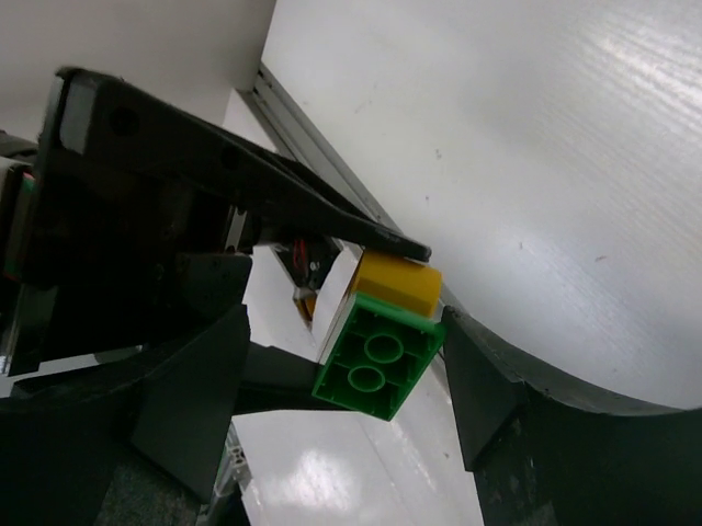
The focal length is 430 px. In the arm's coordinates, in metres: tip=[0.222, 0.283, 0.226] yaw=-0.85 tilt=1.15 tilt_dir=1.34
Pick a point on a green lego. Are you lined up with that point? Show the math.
Green lego: at (386, 344)
Where the gripper would land if lowered straight down: (348, 314)
Error right in the picture ≈ 0.012 m
Error up in the picture ≈ -0.009 m
Picture right, in the arm's axes = (cos(yaw), sin(yaw)) = (cos(-0.85), sin(-0.85)) = (0.660, -0.751)
Picture up, in the arm's axes = (-sin(yaw), cos(yaw)) = (0.751, 0.660)
Move = error right * picture right + error up * picture up = 0.012 * (0.660, -0.751) + (-0.009) * (0.751, 0.660) = (0.001, -0.015) m
Target = tip + move = (0.222, 0.283) + (0.001, -0.015) = (0.223, 0.268) m
Length of the move = sqrt(0.001^2 + (-0.015)^2) = 0.015 m
Lined up (within 0.02 m)? 0.015 < 0.02, so yes
